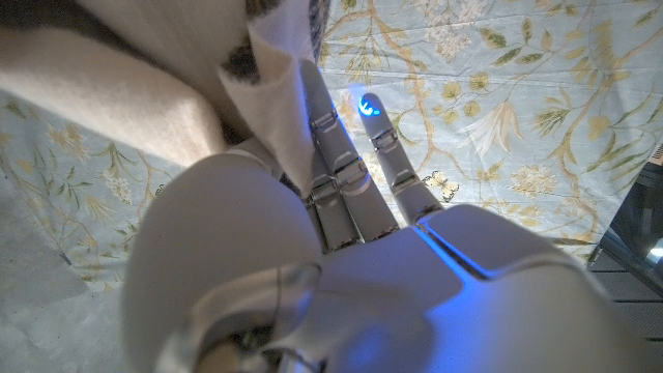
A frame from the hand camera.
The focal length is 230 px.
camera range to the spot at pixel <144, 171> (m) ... 0.600
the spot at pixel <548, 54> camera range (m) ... 0.397
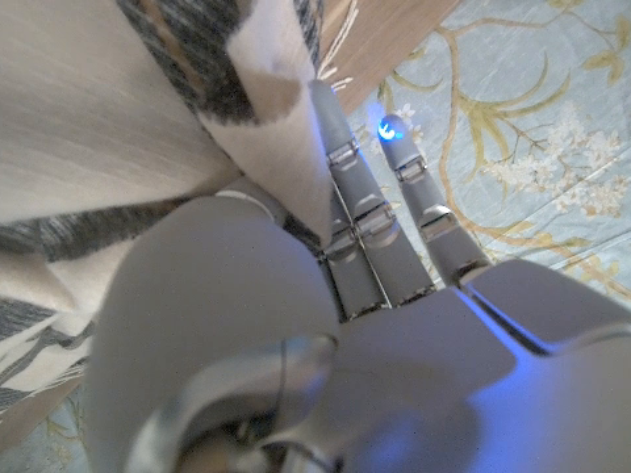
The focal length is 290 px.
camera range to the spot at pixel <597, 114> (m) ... 0.313
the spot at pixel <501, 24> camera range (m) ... 0.348
